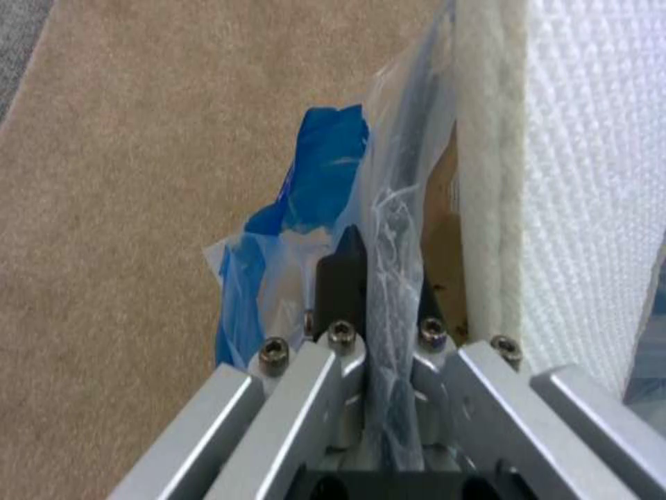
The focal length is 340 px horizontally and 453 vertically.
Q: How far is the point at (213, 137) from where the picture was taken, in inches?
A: around 18.3 in
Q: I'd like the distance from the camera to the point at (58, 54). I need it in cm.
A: around 45.7 cm
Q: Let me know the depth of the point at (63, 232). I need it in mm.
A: around 377 mm
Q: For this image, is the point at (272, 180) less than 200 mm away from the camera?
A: no
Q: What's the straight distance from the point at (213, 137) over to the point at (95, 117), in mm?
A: around 147 mm
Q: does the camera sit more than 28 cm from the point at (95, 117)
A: yes
